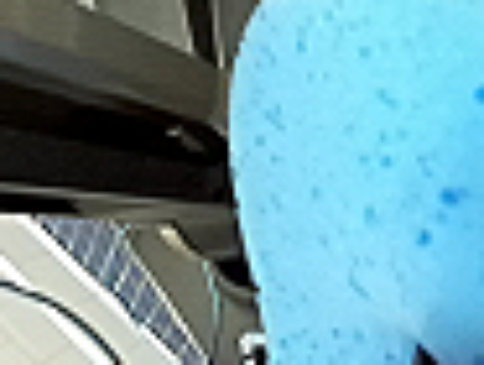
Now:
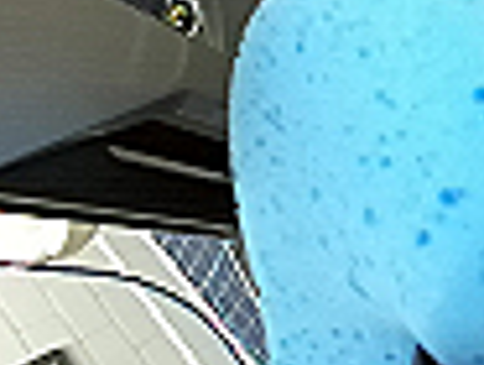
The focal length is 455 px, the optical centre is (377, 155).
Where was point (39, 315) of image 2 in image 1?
out of view
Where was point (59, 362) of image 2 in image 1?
out of view
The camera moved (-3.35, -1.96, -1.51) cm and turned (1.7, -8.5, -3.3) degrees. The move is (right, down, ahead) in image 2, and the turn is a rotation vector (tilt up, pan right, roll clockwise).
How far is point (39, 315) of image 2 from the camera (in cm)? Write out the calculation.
Match in image 1: out of view, so can't triangulate
Depth ≈ 95.3 cm
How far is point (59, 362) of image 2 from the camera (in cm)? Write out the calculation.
Match in image 1: out of view, so can't triangulate
Depth ≈ 91.8 cm
